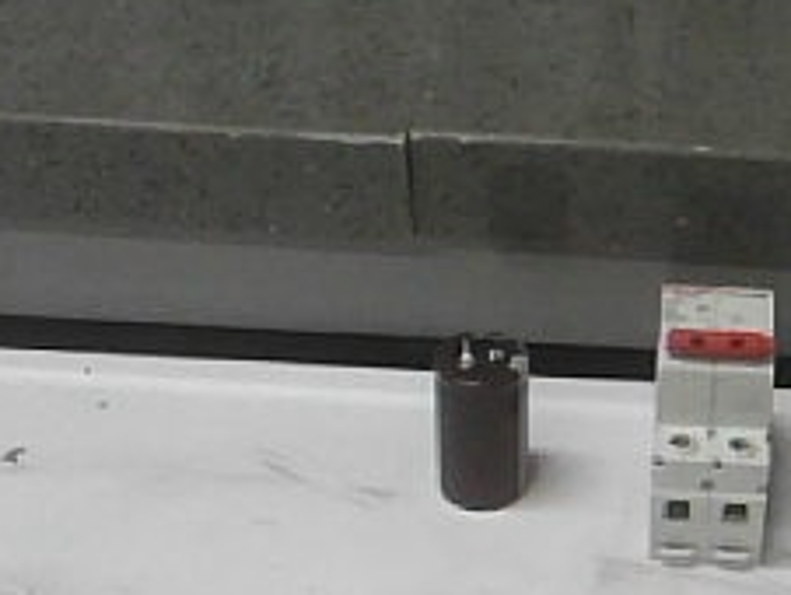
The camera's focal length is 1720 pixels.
### Is the breaker near 708,456 small enough across to fit a 6 cm opening? Answer yes or no.
yes

### In the real world, how long is the breaker near 708,456?
8.3 cm

### Checking: how far is the breaker near 708,456 from my camera right now?
51.2 cm

